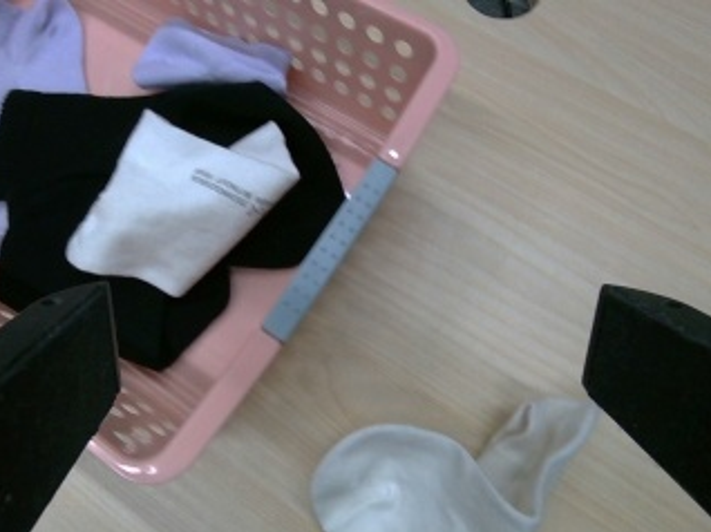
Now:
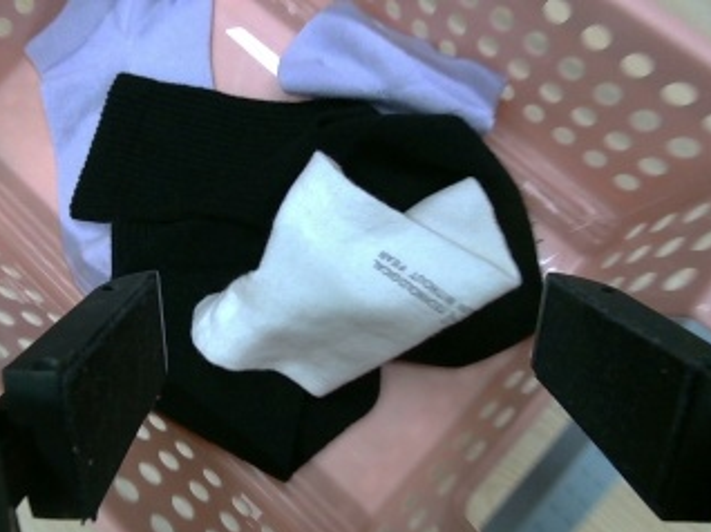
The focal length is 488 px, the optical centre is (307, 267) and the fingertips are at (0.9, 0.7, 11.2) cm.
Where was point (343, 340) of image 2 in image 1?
[178, 238]
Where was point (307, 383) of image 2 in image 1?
[163, 285]
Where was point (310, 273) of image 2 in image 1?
[143, 188]
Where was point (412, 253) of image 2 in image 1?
[217, 166]
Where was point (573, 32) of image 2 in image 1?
[306, 6]
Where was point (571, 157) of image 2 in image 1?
[353, 104]
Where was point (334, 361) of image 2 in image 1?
[177, 259]
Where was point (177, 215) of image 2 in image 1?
[56, 179]
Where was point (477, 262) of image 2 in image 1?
[264, 166]
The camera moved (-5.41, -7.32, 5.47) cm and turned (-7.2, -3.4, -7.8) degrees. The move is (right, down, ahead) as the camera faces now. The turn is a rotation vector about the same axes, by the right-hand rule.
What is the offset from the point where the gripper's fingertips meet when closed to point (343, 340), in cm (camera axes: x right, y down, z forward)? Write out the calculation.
Same point in image 1: (178, 238)
Lens distortion: small
With the camera's turn undone = (178, 238) rotated by (7.2, 3.4, 7.8) degrees = (216, 161)
Parallax in y = 161 − 340 = -179 px
Pixels from centre = 161 − 267 = -106 px
Depth = (focal length × move down − pixels from centre × move ahead) / parallax = (488 × (-7.32) − (-106) × 5.47) / (-179) = (-3572.16 − (-579.82)) / (-179) = -2992.34 / (-179) = 16.7 cm
Right of the camera = (x − centre x) × depth / focal length = (343 − 307) × 16.7 / 488 = 1.2 cm
Down from the camera = (y − centre y) × depth / focal length = (340 − 267) × 16.7 / 488 = 2.5 cm
From the fingertips = (right, down, depth) − fingertips = (1.2, 2.5, 16.7) − (0.9, 0.7, 11.2) = (0.3, 1.8, 5.5) cm
Between the fingers? no
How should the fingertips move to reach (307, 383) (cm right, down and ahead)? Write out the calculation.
Same point in image 1: (163, 285)
Lens distortion: small
With the camera's turn undone = (163, 285) rotated by (7.2, 3.4, 7.8) degrees = (196, 206)
Parallax in y = 206 − 383 = -177 px
Pixels from centre = 206 − 267 = -61 px
Depth = (focal length × move down − pixels from centre × move ahead) / parallax = (488 × (-7.32) − (-61) × 5.47) / (-177) = (-3572.16 − (-333.67)) / (-177) = -3238.49 / (-177) = 18.3 cm
Right of the camera = (x − centre x) × depth / focal length = (307 − 307) × 18.3 / 488 = 0.0 cm
Down from the camera = (y − centre y) × depth / focal length = (383 − 267) × 18.3 / 488 = 4.4 cm
From the fingertips = (right, down, depth) − fingertips = (0.0, 4.4, 18.3) − (0.9, 0.7, 11.2) = (-0.9, 3.7, 7.1) cm
Between the fingers? no
